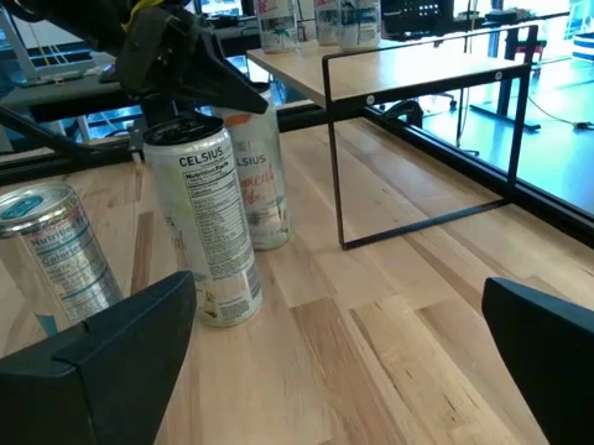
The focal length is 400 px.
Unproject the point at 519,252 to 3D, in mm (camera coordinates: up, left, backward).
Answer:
(-28, -204, -360)

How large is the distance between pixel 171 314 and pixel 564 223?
40.5 cm

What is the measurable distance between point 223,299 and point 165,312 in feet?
0.751

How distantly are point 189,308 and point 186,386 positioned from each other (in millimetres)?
209

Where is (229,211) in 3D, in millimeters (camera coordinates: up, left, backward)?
(7, 45, -274)

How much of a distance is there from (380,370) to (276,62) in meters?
0.407

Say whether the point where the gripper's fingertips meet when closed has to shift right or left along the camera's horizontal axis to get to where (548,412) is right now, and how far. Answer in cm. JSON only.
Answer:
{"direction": "right", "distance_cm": 4.0}

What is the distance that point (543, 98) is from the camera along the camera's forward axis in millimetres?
3481

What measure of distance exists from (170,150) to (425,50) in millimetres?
350

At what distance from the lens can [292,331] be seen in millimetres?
311

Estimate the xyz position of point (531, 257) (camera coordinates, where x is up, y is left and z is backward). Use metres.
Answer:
(-0.032, -0.210, -0.351)

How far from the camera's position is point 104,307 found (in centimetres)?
27.3

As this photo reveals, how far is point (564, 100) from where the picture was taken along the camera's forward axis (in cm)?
335.3

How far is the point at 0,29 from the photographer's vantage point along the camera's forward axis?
6.853ft

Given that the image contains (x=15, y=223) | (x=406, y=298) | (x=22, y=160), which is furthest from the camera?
(x=22, y=160)

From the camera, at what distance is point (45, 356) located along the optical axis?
6.0 centimetres

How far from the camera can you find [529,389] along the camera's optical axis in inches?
3.51

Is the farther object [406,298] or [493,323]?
[406,298]

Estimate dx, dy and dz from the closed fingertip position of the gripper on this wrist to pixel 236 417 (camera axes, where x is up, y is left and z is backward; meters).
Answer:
(-0.104, 0.052, -0.145)

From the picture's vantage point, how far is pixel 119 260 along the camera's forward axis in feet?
1.410

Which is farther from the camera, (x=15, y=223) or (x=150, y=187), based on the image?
(x=150, y=187)

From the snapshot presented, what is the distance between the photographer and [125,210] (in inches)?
20.93

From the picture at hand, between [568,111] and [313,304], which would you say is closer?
[313,304]

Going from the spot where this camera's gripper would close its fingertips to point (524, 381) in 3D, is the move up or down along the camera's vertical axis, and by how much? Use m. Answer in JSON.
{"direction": "down", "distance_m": 0.018}

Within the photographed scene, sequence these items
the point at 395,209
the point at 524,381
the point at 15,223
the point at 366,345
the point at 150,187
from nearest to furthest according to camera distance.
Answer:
the point at 524,381 < the point at 15,223 < the point at 366,345 < the point at 395,209 < the point at 150,187

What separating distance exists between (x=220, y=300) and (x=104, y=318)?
239 mm

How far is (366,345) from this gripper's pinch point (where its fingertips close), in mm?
199
